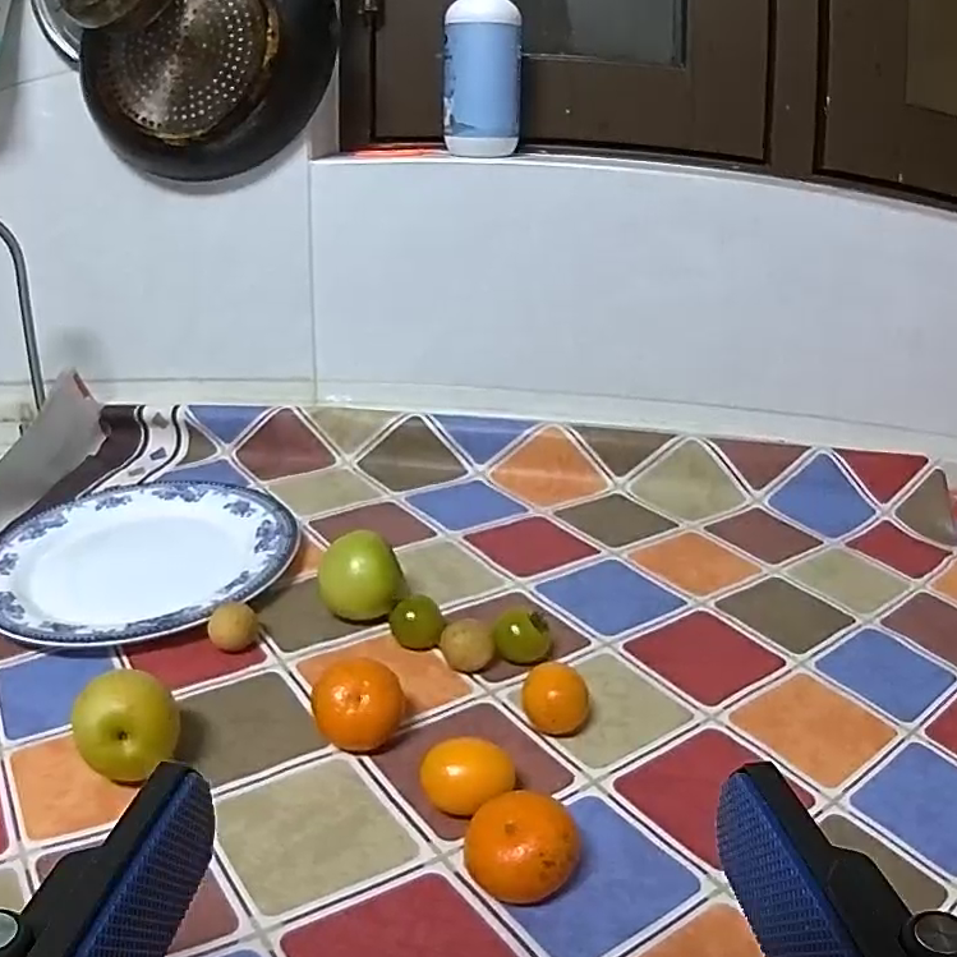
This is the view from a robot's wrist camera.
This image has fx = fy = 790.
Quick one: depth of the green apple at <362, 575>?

41.4 cm

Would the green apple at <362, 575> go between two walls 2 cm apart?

No

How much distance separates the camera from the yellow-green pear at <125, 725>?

29.8 cm

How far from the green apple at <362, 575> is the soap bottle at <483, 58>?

40.1 cm

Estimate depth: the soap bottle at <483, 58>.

51.0 cm

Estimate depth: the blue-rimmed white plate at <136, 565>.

48.0 cm

